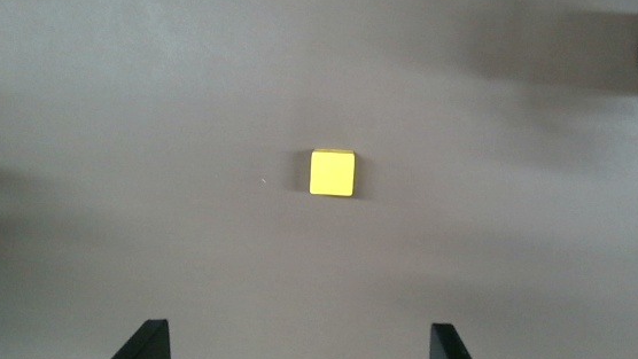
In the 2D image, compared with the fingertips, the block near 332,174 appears higher.
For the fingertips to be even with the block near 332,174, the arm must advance 35 cm.
